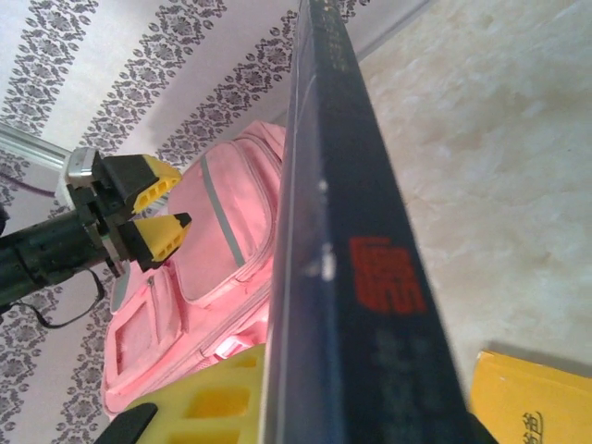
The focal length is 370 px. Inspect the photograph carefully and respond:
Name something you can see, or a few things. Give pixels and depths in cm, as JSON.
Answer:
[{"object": "bag", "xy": [223, 251], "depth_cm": 40.6}]

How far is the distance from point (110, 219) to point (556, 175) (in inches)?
14.40

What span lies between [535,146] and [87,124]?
757mm

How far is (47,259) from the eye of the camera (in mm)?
314

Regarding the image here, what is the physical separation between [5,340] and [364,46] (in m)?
0.784

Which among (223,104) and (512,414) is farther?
(223,104)

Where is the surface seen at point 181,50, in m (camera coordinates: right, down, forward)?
(-0.179, -0.274, 0.564)

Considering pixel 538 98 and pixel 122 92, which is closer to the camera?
pixel 538 98

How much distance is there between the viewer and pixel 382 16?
497 mm

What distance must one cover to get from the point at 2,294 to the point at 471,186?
41.1 cm

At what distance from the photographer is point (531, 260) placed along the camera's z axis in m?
0.266

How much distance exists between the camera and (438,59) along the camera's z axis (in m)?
0.404

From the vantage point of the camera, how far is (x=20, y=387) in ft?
2.090

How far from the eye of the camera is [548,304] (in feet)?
0.815

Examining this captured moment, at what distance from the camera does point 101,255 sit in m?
0.340

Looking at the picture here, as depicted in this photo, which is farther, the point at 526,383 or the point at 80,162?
the point at 80,162

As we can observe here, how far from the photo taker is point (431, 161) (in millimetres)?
364

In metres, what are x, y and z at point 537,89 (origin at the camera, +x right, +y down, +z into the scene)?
(0.206, -0.117, 0.307)
